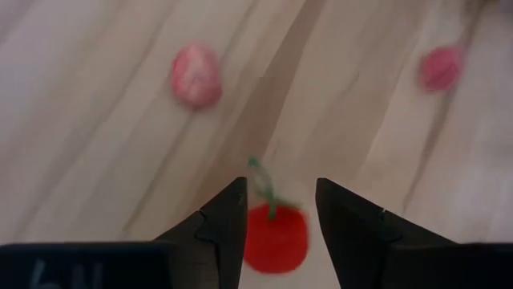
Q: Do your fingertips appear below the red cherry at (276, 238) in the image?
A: Nope.
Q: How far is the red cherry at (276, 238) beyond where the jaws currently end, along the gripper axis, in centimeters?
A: 1.0
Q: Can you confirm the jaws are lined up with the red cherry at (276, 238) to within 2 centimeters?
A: Nope.
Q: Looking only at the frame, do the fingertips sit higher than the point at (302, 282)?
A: Yep.
